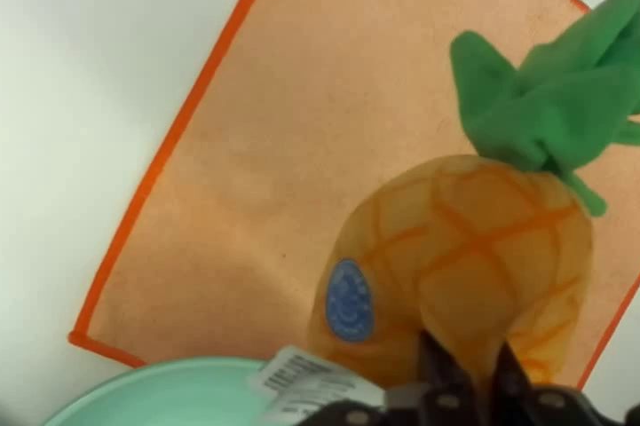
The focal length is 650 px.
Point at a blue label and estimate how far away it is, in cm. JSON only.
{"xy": [349, 311], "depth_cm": 17.3}
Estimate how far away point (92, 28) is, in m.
0.288
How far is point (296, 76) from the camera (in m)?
0.315
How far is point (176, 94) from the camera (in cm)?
30.1
